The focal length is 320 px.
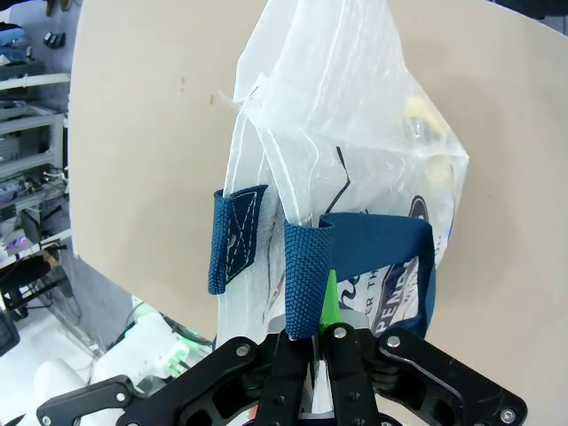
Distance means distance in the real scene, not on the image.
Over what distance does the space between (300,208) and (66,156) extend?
210.0 centimetres

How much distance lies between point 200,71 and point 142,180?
0.199 meters

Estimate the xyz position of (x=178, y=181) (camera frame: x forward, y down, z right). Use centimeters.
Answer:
(44.5, -5.5, -15.3)

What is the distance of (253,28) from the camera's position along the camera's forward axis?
33.6 cm

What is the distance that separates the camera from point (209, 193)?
0.430 meters

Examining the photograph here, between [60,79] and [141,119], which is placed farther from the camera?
[60,79]

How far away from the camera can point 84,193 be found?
0.551m

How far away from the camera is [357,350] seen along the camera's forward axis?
94mm

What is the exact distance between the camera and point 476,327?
34.3cm

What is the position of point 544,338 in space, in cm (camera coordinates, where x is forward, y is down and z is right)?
(30.6, 15.8, 34.6)

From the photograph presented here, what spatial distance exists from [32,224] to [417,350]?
2.484 meters

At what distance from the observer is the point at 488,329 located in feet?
1.103

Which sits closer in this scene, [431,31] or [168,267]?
[431,31]

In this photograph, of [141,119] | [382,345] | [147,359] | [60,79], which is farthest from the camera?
[60,79]

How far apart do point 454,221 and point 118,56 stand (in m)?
0.535

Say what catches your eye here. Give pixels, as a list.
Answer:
- navy handle [373, 232]

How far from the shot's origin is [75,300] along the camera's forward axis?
90.24 inches

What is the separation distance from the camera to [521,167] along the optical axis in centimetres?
27.2
